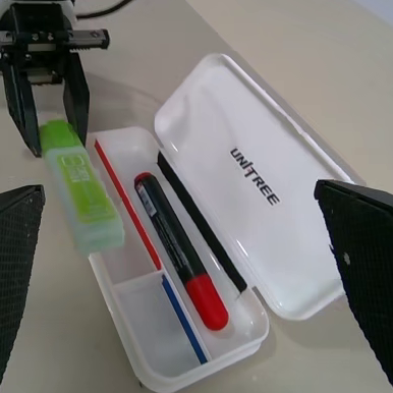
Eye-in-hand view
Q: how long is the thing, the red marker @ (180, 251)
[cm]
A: 12.9 cm
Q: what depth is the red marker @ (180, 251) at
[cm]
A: 27.9 cm
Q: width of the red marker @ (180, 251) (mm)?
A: 18 mm
